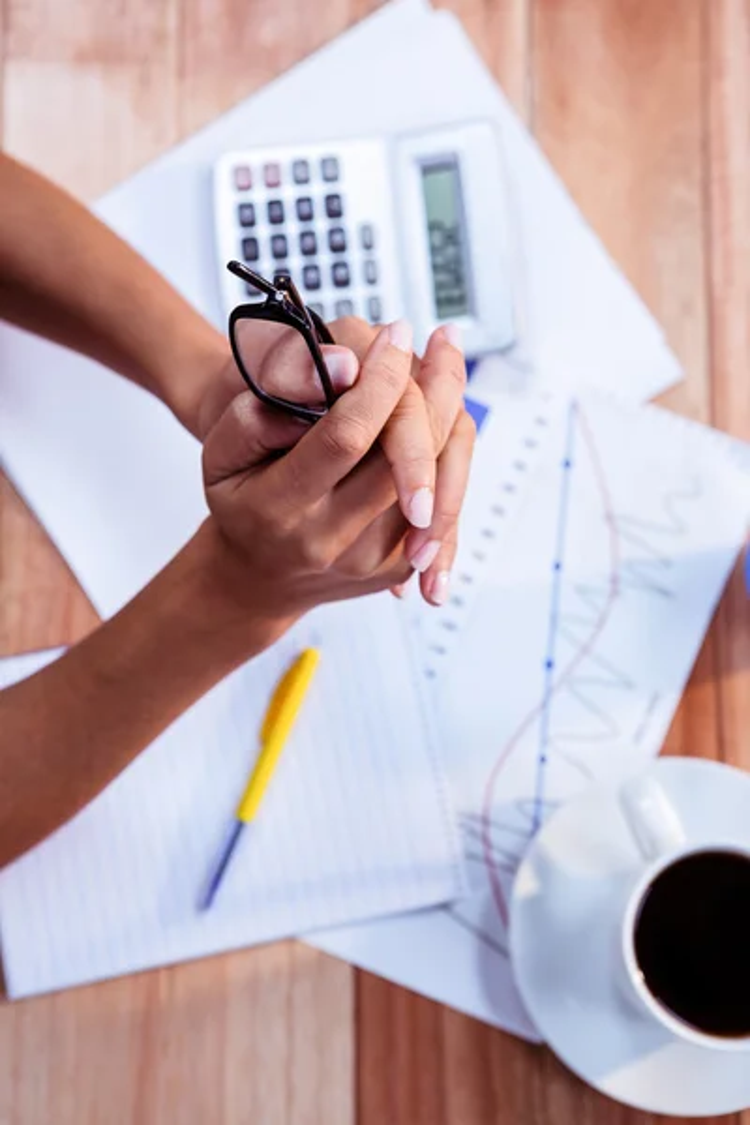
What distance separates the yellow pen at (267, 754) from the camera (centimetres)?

97.3

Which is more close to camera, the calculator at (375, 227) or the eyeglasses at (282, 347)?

eyeglasses

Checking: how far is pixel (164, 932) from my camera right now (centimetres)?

96.7

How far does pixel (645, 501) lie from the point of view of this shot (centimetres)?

99.9

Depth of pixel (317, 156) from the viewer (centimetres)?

100.0

